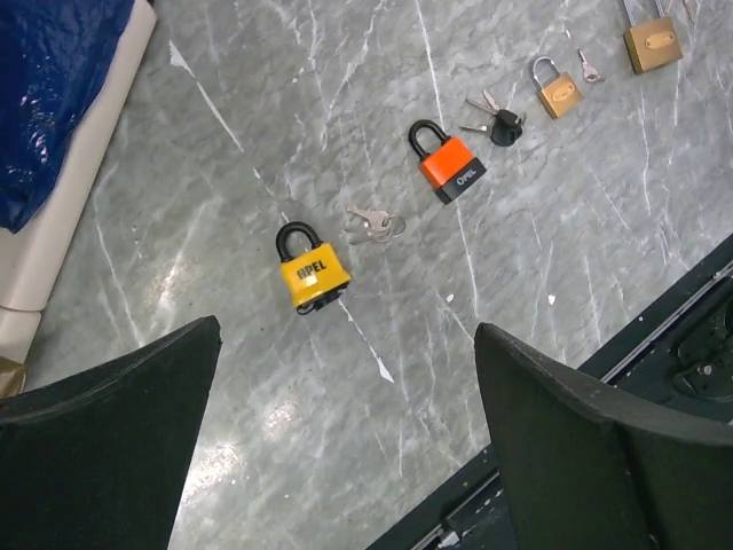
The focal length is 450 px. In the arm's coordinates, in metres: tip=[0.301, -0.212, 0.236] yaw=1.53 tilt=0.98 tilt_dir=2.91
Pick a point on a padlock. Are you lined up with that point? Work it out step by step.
Padlock: at (316, 280)
Spot straight below the gripper: (284, 318)
Offset right in the picture ~ 0.020 m
Offset up in the picture ~ 0.030 m
Picture right, in the arm's axes = (cos(yaw), sin(yaw)) = (cos(1.53), sin(1.53)) = (0.041, 0.999)
Picture up, in the arm's axes = (-sin(yaw), cos(yaw)) = (-0.999, 0.041)
Move = offset right * picture right + offset up * picture up = 0.020 * (0.041, 0.999) + 0.030 * (-0.999, 0.041) = (-0.029, 0.021) m
Target = tip + move = (0.301, -0.212) + (-0.029, 0.021) = (0.272, -0.191) m
Length of the move = sqrt((-0.029)**2 + 0.021**2) = 0.036 m
Lined up (within 0.02 m)? 0.036 >= 0.02, so no
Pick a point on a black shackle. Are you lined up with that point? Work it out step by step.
Black shackle: at (291, 228)
Spot straight below the gripper: (284, 318)
Offset right in the picture ~ 0.003 m
Offset up in the picture ~ 0.072 m
Picture right, in the arm's axes = (cos(yaw), sin(yaw)) = (cos(1.53), sin(1.53)) = (0.041, 0.999)
Picture up, in the arm's axes = (-sin(yaw), cos(yaw)) = (-0.999, 0.041)
Move = offset right * picture right + offset up * picture up = 0.003 * (0.041, 0.999) + 0.072 * (-0.999, 0.041) = (-0.072, 0.006) m
Target = tip + move = (0.301, -0.212) + (-0.072, 0.006) = (0.229, -0.206) m
Length of the move = sqrt((-0.072)**2 + 0.006**2) = 0.072 m
Lined up (within 0.02 m)? 0.072 >= 0.02, so no
